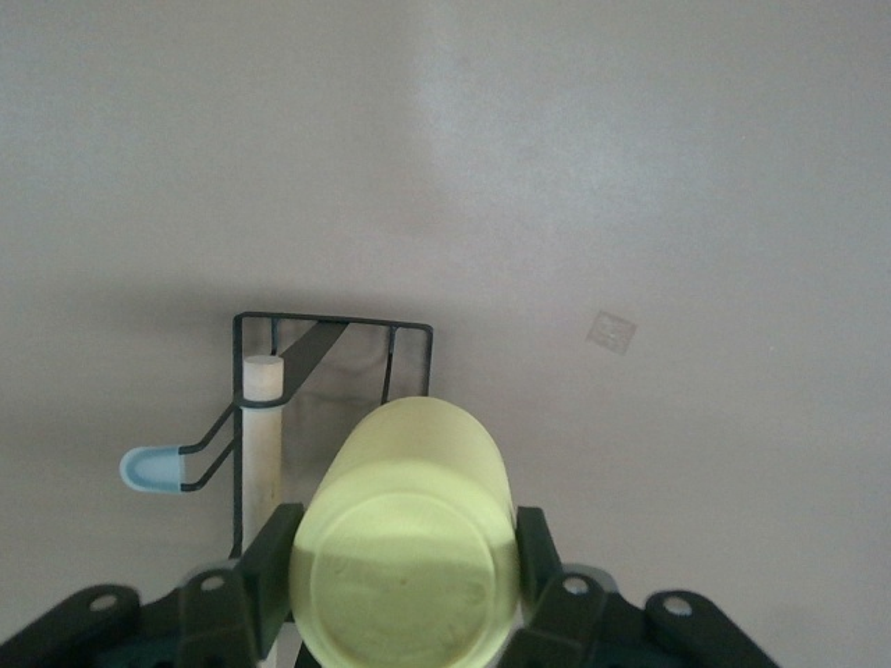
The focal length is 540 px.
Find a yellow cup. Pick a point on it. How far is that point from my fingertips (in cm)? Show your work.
Where the fingertips would meet: pixel (413, 532), depth ≈ 16.4 cm
Yellow cup: pixel (407, 571), depth ≈ 13.0 cm
Ahead = object depth - fingertip depth = 13.0 - 16.4 = -3.4 cm
Right of the fingertips ≈ 0.1 cm
Down from the fingertips ≈ -0.3 cm
Straight-line distance = sqrt(ahead^2 + right^2 + down^2) = sqrt((-3.4)^2 + 0.1^2 + (-0.3)^2) = 3.4 cm
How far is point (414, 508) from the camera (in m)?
0.131
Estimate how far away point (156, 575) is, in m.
0.392
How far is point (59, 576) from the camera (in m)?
0.389
